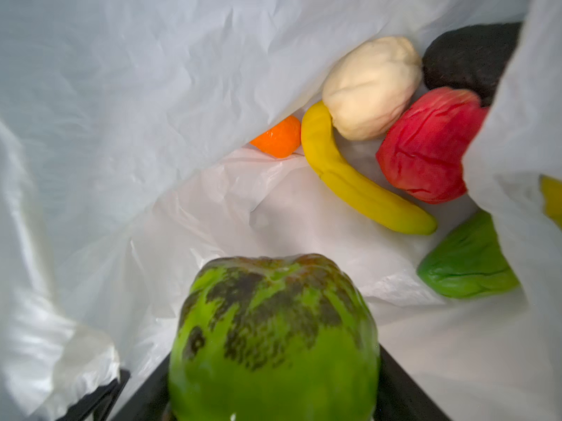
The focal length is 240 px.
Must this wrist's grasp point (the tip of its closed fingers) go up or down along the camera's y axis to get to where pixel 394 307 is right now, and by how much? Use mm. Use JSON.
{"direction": "down", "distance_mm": 24}

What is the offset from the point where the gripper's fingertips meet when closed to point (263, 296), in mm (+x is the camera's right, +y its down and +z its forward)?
(-1, -31, -25)

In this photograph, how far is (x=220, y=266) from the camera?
0.080 metres

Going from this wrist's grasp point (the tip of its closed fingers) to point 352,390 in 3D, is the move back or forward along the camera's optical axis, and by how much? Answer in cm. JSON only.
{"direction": "back", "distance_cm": 3.3}

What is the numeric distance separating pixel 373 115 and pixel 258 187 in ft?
0.465

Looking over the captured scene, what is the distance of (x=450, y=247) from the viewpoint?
0.172m

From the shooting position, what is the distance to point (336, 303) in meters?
0.069

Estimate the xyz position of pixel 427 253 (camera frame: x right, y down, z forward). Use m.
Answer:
(0.118, 0.033, 0.196)

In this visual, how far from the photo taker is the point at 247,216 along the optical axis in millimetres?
285

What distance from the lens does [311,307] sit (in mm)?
65

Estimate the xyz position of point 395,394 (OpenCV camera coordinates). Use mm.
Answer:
(29, 45, 61)

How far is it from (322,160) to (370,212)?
0.059 metres

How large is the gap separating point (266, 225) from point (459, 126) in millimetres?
187

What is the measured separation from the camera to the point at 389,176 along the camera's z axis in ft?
0.602

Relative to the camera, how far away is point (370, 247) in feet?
0.720

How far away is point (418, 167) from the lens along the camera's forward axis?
6.52 inches

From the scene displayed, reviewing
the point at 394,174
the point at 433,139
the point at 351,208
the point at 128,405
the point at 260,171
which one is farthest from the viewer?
the point at 260,171

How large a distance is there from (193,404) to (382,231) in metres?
0.196

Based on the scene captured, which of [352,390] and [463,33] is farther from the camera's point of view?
[463,33]

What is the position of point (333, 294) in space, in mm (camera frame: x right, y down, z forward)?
(15, 24, 71)

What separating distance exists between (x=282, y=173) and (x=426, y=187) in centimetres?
14.5

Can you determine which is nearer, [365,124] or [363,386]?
[363,386]

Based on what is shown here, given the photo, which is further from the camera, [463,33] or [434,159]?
[463,33]

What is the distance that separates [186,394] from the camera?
59 millimetres

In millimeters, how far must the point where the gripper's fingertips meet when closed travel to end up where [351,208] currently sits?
168

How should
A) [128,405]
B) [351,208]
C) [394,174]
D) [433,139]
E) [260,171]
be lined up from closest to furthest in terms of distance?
[128,405] < [433,139] < [394,174] < [351,208] < [260,171]

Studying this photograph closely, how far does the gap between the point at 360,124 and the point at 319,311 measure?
0.561 feet
